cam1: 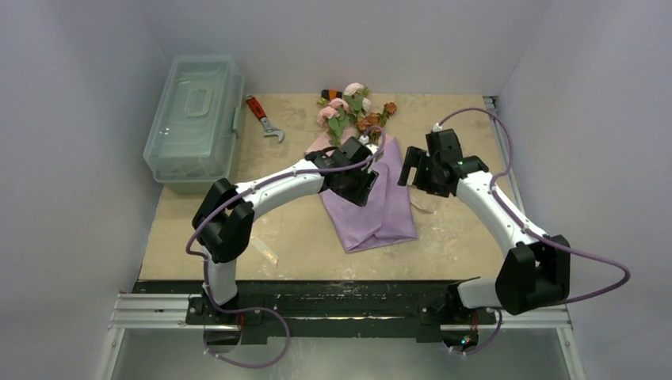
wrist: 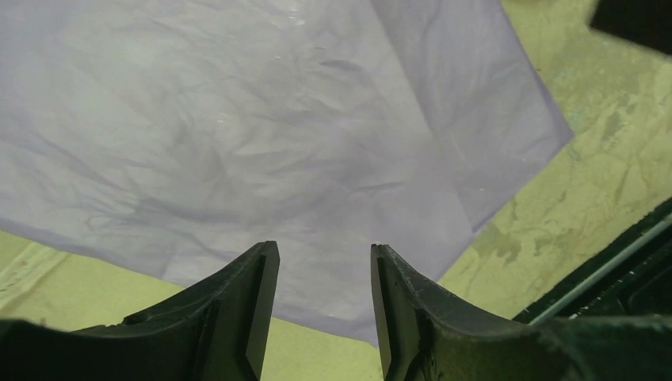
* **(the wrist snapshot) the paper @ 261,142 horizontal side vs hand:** left
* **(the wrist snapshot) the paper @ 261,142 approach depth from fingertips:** 6.1cm
